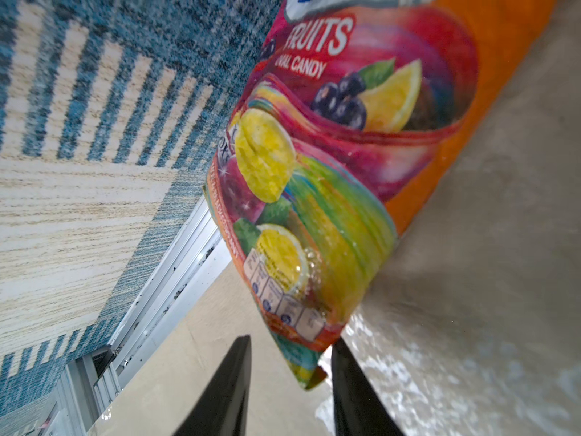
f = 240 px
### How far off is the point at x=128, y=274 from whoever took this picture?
0.268 m

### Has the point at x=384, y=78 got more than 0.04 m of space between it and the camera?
yes

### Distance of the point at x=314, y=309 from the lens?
0.081 m

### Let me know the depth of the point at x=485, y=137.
0.082 m

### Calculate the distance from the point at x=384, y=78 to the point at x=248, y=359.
0.099 m

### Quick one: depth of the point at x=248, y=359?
0.092 m

